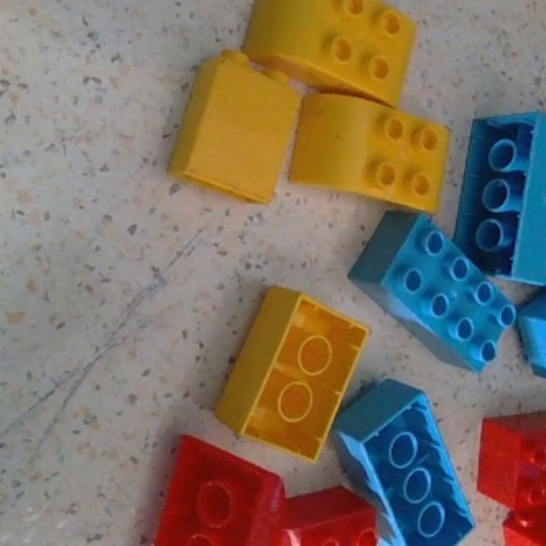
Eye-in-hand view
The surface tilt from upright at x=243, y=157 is 89°.
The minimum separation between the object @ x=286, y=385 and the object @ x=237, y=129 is 3 cm.
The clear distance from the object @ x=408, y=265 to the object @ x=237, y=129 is 5 cm.
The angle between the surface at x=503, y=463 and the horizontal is 88°.
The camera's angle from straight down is 31°.
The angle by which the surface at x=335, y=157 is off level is 41°.
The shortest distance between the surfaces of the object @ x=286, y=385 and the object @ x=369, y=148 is 4 cm.
